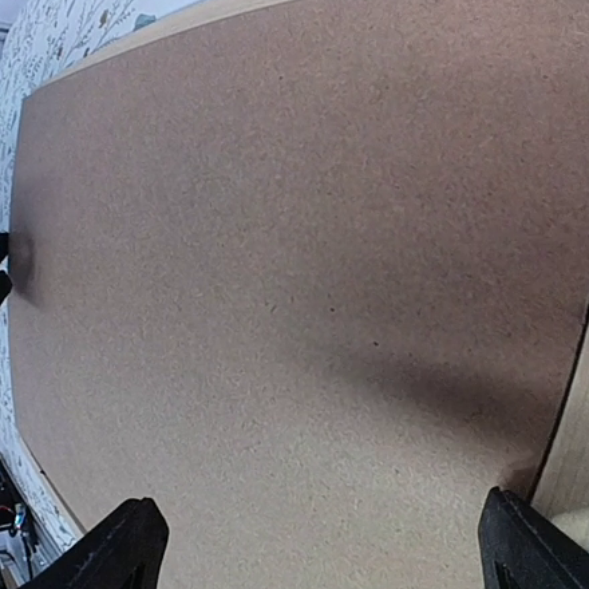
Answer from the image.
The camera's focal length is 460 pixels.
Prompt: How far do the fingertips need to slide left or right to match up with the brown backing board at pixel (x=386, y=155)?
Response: right: 0.8in

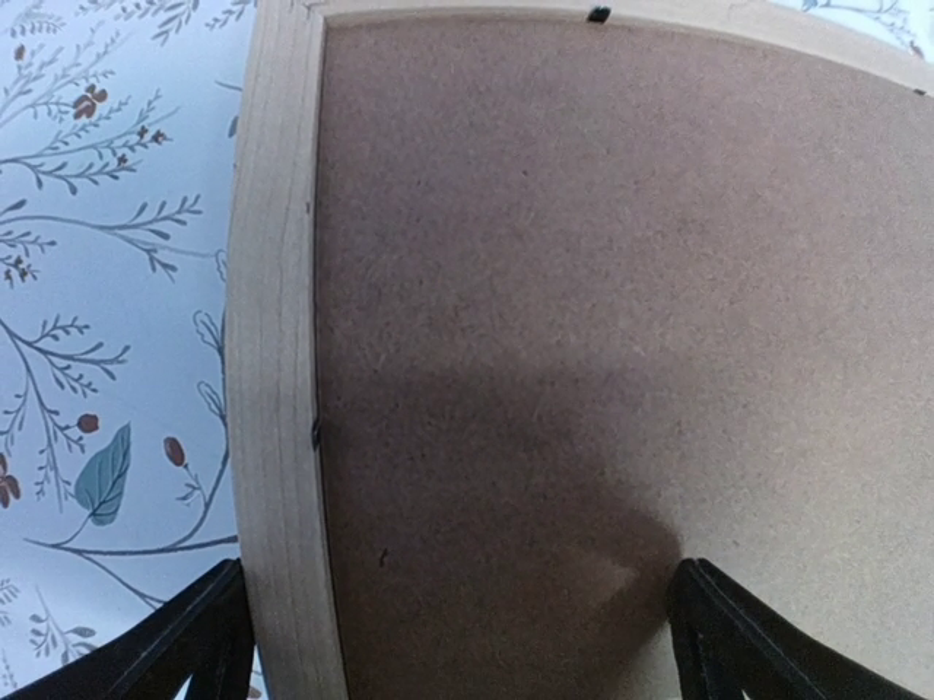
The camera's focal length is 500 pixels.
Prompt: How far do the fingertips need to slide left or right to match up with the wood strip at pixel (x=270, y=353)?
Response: left: 1.7in

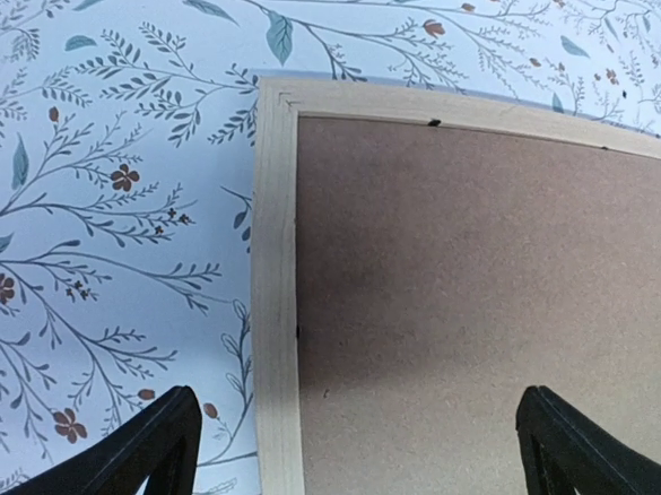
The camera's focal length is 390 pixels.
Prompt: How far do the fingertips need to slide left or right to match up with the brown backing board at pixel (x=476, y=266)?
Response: right: 2.2in

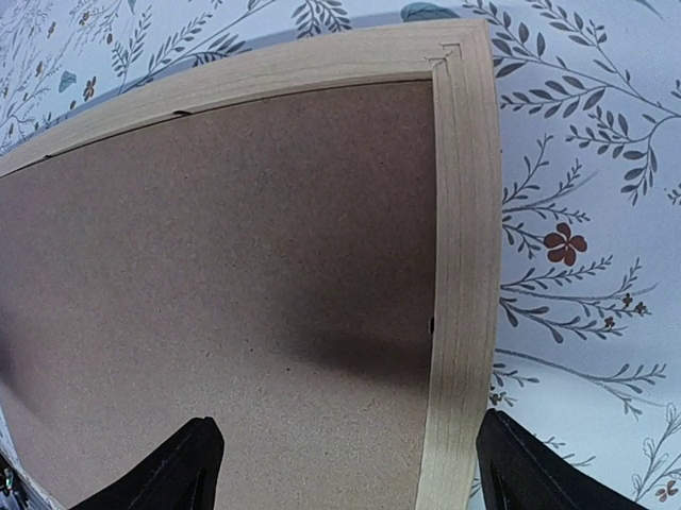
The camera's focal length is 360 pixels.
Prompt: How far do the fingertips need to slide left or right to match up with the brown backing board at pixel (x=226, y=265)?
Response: left: 1.7in

